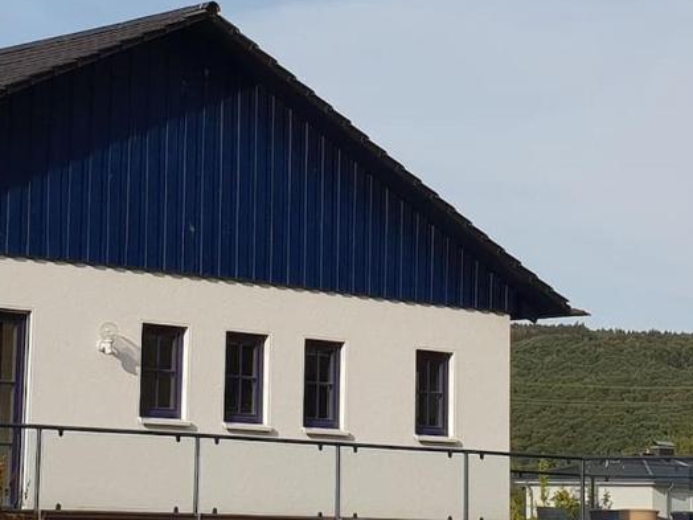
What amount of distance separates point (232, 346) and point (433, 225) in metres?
3.81

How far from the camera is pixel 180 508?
70.4 feet

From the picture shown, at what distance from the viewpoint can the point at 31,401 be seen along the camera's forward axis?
21.0 meters

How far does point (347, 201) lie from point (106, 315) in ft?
13.6

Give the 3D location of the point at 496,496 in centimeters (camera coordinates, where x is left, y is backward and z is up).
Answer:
(-188, -2490, -297)

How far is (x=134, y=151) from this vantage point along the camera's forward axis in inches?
885

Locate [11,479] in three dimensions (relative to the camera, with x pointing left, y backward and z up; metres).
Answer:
(3.38, -19.79, -2.21)

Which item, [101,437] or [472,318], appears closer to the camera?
[101,437]

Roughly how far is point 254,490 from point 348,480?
1.48 meters

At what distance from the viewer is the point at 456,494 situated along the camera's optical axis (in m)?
24.3

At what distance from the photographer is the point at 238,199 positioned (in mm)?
23518

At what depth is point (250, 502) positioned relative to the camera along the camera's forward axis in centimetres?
2191

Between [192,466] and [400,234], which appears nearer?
[192,466]

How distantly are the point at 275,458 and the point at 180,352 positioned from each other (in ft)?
5.53

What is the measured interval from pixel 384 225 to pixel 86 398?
5.35m

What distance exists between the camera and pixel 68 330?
846 inches

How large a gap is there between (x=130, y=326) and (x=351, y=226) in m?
3.85

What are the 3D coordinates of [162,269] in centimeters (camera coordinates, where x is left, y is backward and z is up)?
(211, -2252, -11)

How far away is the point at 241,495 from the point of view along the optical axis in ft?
71.7

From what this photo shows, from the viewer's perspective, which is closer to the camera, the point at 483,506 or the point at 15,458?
the point at 15,458

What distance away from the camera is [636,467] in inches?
1019
